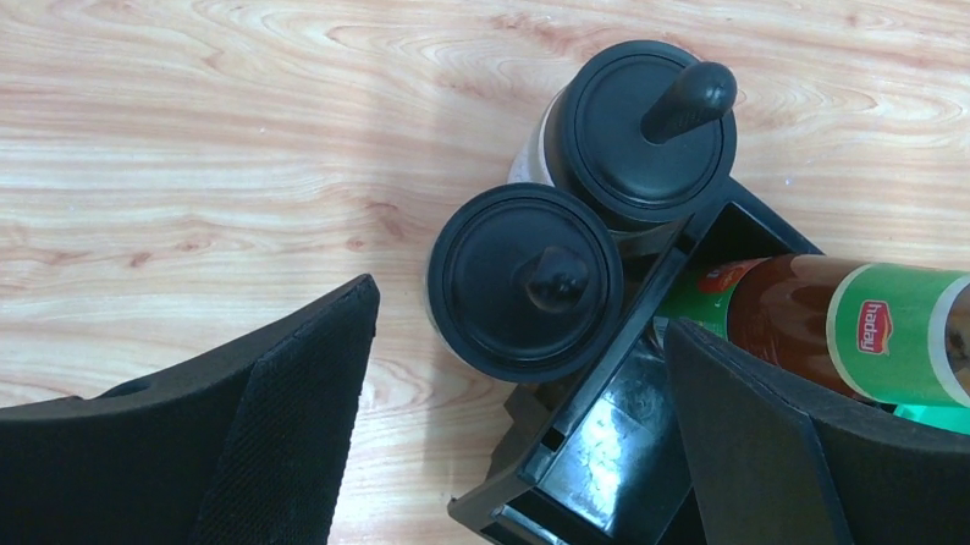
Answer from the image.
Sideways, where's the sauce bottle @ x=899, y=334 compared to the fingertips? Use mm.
Just about 99 mm to the right.
